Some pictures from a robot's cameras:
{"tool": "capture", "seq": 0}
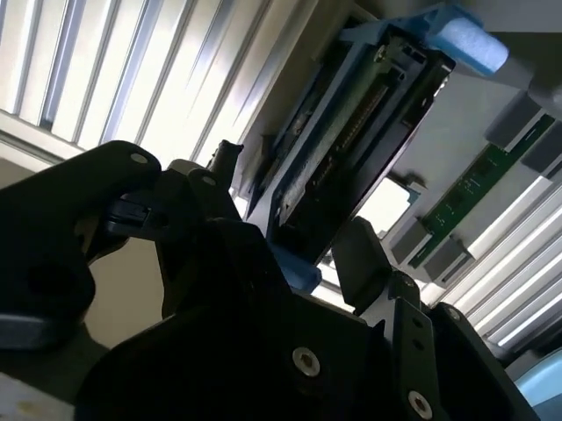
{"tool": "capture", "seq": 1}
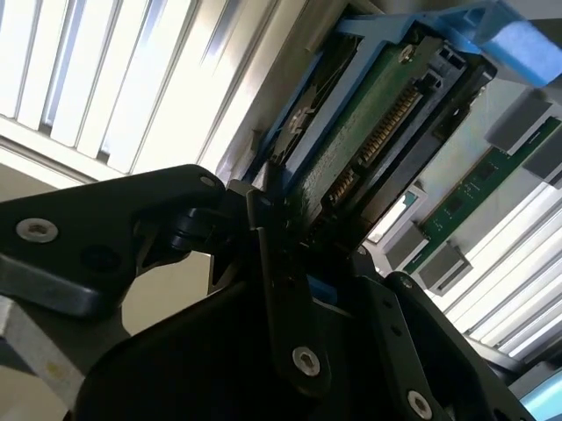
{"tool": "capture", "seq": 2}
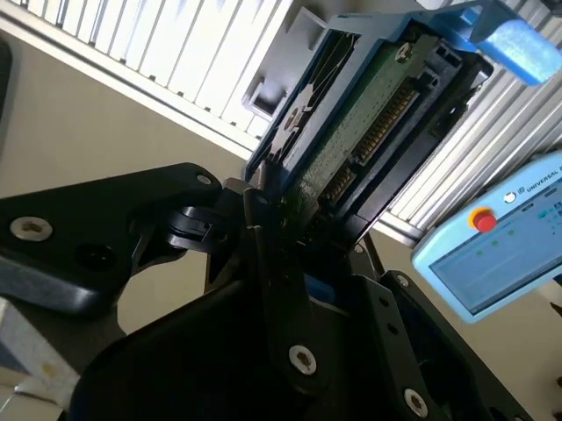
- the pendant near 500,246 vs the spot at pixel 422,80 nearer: spot at pixel 422,80
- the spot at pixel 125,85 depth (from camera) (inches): 19
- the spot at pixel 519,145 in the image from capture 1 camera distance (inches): 9
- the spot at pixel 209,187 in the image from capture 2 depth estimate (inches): 4
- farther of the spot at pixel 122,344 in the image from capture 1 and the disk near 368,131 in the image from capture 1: disk near 368,131 in the image from capture 1
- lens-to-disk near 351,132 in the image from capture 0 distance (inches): 4
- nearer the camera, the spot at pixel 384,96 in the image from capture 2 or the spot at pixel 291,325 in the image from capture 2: spot at pixel 291,325 in the image from capture 2
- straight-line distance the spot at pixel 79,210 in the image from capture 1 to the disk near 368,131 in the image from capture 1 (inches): 3
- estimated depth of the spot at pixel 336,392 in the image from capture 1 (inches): 3
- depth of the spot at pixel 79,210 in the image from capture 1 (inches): 3
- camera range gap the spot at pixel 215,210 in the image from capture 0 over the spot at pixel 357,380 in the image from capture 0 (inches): 1
